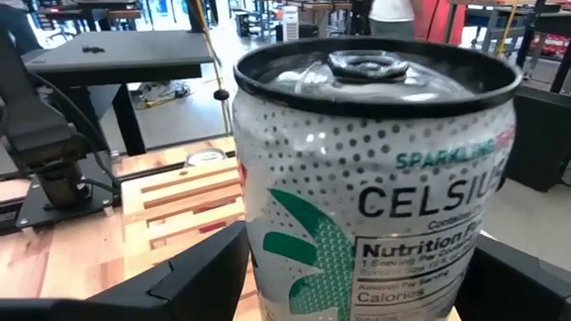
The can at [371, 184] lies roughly 5.9 centimetres from the fingertips.
